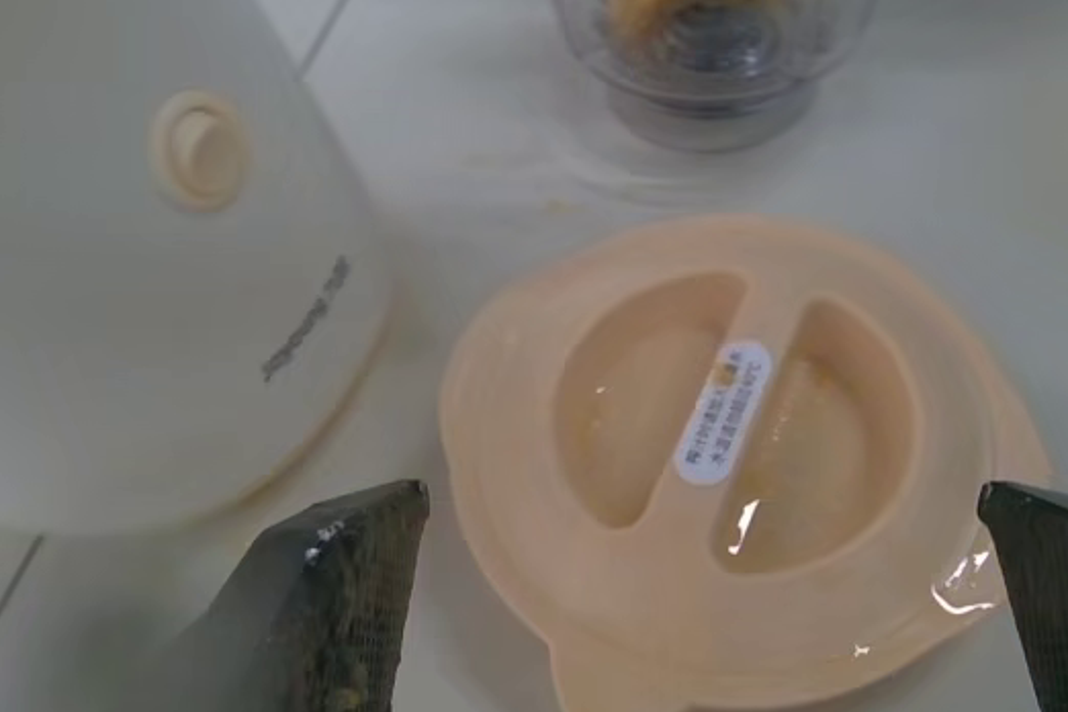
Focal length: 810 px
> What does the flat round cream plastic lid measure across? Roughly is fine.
roughly 5 inches
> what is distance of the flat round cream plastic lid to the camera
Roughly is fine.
roughly 7 inches
